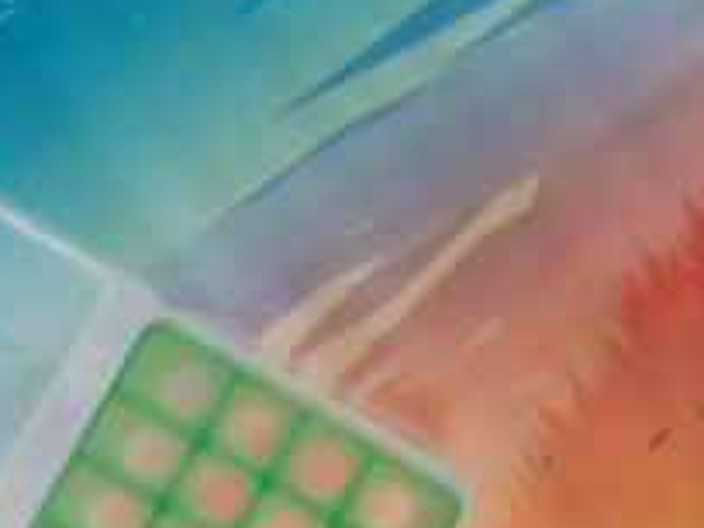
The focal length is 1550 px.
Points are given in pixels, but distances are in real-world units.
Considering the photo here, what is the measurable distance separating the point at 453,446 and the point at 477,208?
7.4cm

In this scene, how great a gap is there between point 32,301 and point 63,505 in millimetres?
145

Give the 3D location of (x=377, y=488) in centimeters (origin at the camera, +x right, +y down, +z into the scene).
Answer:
(0.6, 5.1, 35.1)

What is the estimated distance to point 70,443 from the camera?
352 millimetres

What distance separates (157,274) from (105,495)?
0.143m

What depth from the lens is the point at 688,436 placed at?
484mm

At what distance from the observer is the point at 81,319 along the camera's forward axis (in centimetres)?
48.6

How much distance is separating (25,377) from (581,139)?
7.41 inches

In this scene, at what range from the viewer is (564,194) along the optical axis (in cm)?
48.4

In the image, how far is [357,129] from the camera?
1.592 feet

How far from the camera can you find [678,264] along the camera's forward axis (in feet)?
1.587

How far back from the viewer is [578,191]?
0.484m

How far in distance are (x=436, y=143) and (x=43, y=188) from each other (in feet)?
0.407

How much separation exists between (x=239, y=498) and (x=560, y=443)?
161mm

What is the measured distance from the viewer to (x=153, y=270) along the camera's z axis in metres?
0.486

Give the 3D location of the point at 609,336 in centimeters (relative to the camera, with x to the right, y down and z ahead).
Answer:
(7.9, 2.2, 48.4)

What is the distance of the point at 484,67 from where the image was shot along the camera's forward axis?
485mm

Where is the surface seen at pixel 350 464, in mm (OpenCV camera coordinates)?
(0, 45, 351)
